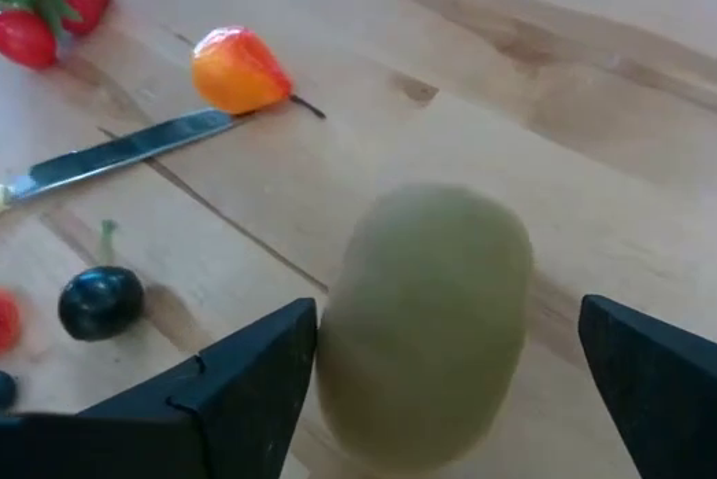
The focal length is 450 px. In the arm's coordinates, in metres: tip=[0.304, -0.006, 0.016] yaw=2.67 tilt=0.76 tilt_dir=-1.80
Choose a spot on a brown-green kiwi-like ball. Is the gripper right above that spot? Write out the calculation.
Brown-green kiwi-like ball: pixel (427, 276)
Spot straight below the gripper: (459, 321)
Error right in the picture ≈ -0.005 m
Error up in the picture ≈ 0.007 m
Picture right, in the arm's axes = (cos(yaw), sin(yaw)) = (cos(2.67), sin(2.67)) = (-0.891, 0.454)
Picture up, in the arm's axes = (-sin(yaw), cos(yaw)) = (-0.454, -0.891)
Move = error right * picture right + error up * picture up = -0.005 * (-0.891, 0.454) + 0.007 * (-0.454, -0.891) = (0.001, -0.009) m
Target = tip + move = (0.304, -0.006) + (0.001, -0.009) = (0.305, -0.015) m
Distance to move = sqrt(0.001^2 + (-0.009)^2) = 0.009 m
Lined up (within 0.02 m)? 0.009 < 0.02, so yes
